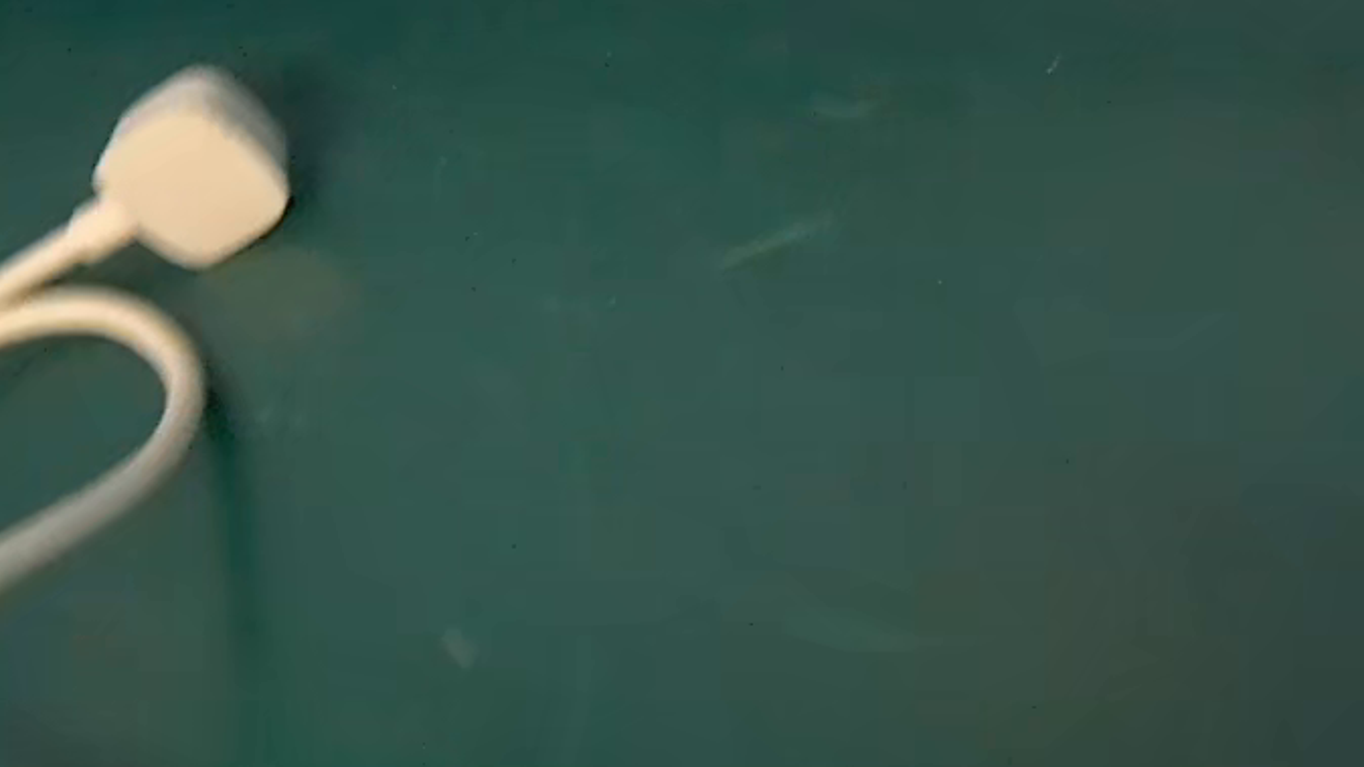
If the left and right halves of the photo were swapped, would the white plug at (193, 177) end up in the right half?

yes

Is it false that the white plug sits left of the photo's centre?

no

